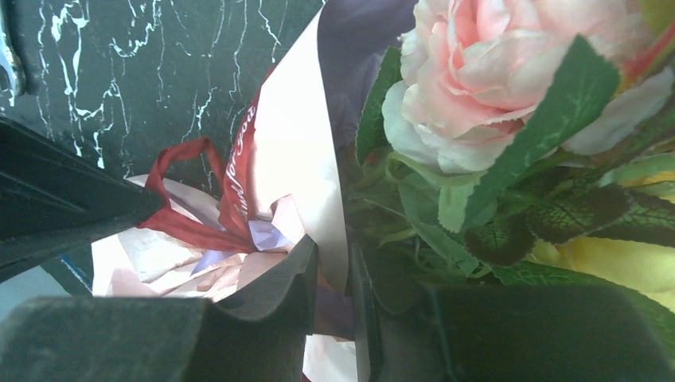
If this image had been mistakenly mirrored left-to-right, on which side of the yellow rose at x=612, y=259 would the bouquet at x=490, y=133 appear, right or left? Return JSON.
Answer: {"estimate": "right"}
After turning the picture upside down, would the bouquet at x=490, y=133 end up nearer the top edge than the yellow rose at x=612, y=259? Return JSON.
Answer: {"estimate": "no"}
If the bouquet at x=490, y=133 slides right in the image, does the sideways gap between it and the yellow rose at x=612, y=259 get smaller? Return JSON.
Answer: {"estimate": "yes"}
